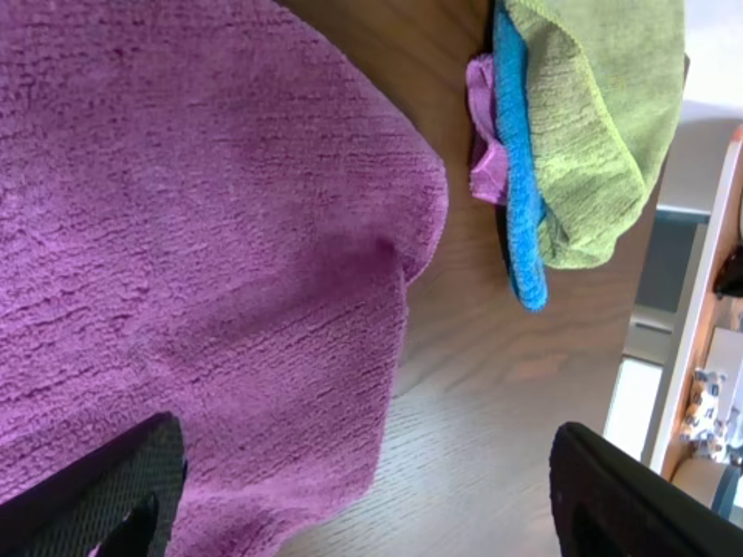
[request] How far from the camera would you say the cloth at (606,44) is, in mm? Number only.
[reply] 274
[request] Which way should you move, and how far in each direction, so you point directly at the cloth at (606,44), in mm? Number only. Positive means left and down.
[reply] [-131, -73]
